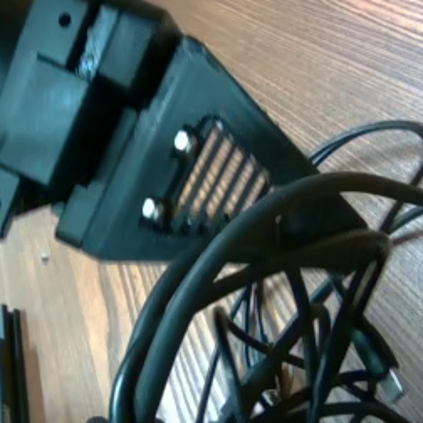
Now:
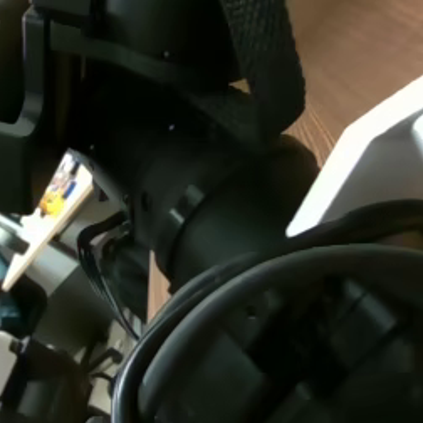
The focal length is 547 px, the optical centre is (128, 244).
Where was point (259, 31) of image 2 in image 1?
moved
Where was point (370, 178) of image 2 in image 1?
moved
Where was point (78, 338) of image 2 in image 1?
out of view
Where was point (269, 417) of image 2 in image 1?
moved
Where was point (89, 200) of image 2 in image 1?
out of view
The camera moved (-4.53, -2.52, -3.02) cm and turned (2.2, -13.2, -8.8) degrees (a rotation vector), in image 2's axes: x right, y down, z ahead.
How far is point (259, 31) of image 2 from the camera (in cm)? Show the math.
Same point in image 1: it moved, so can't triangulate
Depth ≈ 14.3 cm
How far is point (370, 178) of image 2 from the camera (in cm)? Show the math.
Same point in image 1: it moved, so can't triangulate
Depth ≈ 12.1 cm
